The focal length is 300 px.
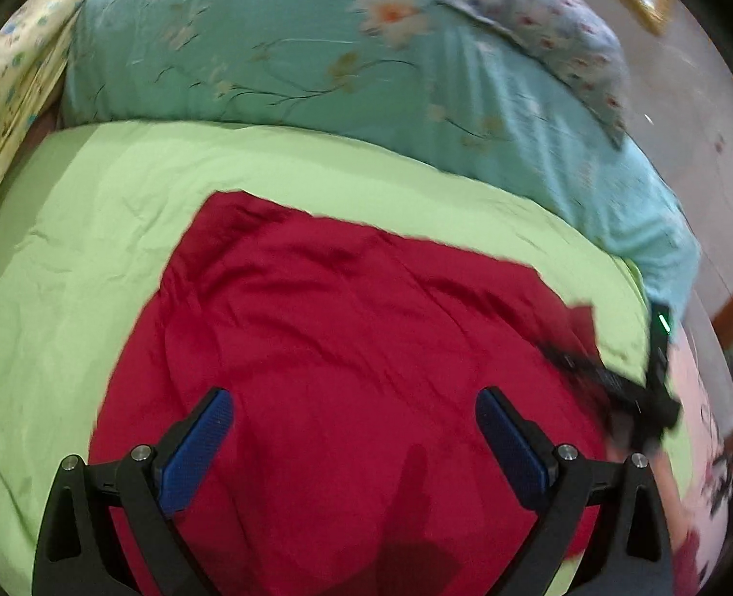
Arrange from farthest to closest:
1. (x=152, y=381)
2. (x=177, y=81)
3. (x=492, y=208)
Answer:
(x=492, y=208), (x=177, y=81), (x=152, y=381)

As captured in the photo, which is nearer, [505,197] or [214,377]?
[214,377]

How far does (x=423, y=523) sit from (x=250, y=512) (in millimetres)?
80

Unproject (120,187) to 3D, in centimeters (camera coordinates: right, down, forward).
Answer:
(-30.5, -14.2, 25.8)

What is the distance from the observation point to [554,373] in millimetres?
185

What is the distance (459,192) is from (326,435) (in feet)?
1.51

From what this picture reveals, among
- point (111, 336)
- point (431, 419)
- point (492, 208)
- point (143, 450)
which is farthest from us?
point (492, 208)

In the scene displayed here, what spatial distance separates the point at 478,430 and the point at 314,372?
0.10 meters

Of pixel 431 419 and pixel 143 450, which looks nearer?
pixel 143 450

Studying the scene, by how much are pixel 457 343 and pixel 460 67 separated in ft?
1.42

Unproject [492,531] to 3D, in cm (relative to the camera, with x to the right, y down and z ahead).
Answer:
(6.9, 12.3, 11.1)

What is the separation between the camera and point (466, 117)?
0.42m

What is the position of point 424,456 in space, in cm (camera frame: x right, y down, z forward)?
(3.0, 7.9, 13.2)

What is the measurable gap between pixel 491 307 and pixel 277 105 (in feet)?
1.36

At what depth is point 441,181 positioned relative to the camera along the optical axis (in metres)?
0.47

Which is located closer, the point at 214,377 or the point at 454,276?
the point at 214,377

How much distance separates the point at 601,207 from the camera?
1.836 ft

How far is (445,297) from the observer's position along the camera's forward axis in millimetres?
212

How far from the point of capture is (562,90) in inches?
15.66

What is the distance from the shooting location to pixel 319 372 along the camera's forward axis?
14.0 cm

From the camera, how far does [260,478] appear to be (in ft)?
0.35

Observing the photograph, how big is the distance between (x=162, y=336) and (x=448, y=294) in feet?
0.62

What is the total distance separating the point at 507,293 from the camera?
21.4 centimetres
